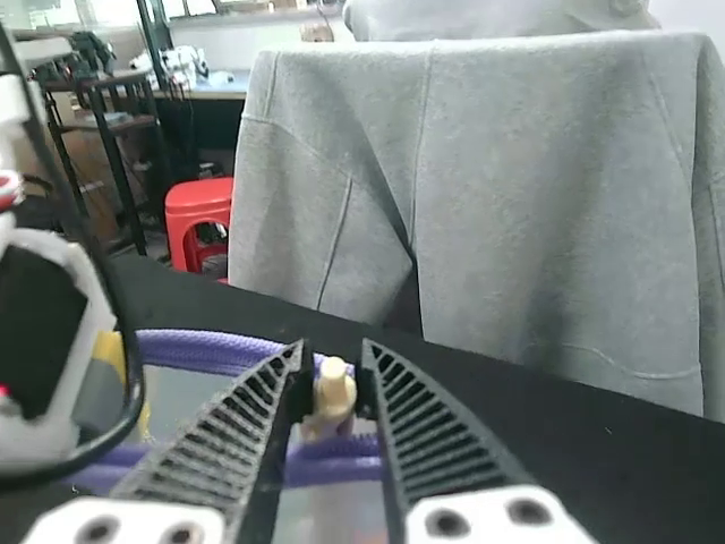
Relative to the camera, pixel (276, 379) sits at a depth of 0.118 m.
distance from pixel (276, 379) to pixel (187, 503) is roughly 0.040 m
Pixel (109, 510) lies at roughly 0.074 m from the camera.
Pixel (369, 328) appears at a camera distance of 0.448 m.
The photo places pixel (351, 326) at a depth of 0.454 m.
Between pixel (187, 503) and pixel (529, 442), the nearer to the camera turns out to be pixel (187, 503).
